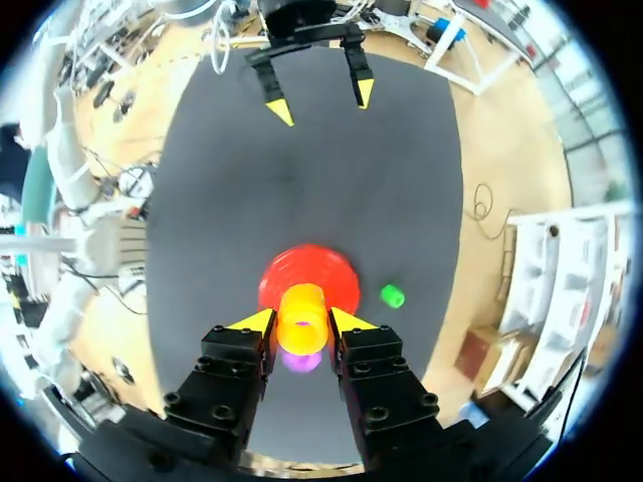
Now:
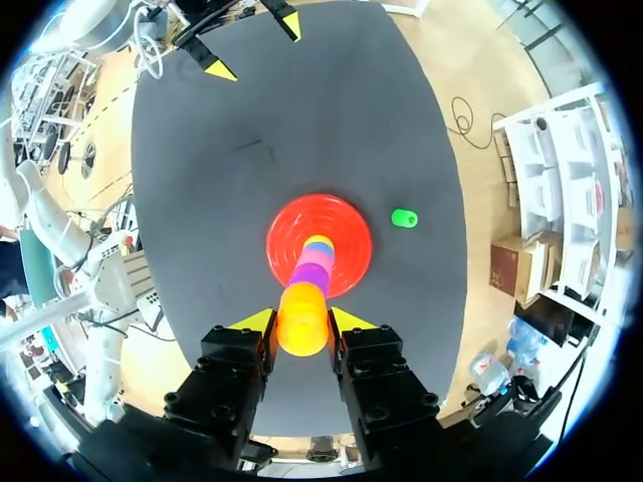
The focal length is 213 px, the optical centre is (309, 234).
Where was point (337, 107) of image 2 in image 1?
[370, 174]
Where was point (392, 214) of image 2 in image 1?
[382, 289]
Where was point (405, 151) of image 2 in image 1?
[416, 234]
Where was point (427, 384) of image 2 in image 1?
hidden
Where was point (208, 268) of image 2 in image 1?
[201, 272]
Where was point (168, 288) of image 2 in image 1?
[159, 272]
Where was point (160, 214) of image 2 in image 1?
[174, 203]
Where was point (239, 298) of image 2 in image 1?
[219, 310]
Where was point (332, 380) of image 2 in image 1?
[276, 408]
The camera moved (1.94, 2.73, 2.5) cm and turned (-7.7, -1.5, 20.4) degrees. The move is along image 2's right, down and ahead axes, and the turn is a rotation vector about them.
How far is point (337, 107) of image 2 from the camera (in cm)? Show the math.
Same point in image 1: (370, 174)
Lens distortion: too large to triangulate
Depth by eye ≈ 31.6 cm
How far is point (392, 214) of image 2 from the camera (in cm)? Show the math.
Same point in image 1: (382, 289)
Lens distortion: small
Without the rotation = (382, 289) rotated by (7.7, 1.5, -20.4) degrees = (396, 231)
Disparity in y = 231 − 214 = 17 px
Pixels from centre = 231 − 234 = -3 px
Depth = (focal length × move down − pixels from centre × move ahead) / disparity = (213 × 2.73 − (-3) × 2.5) / 17 = (581.49 − (-7.5)) / 17 = 588.99 / 17 = 34.6 cm
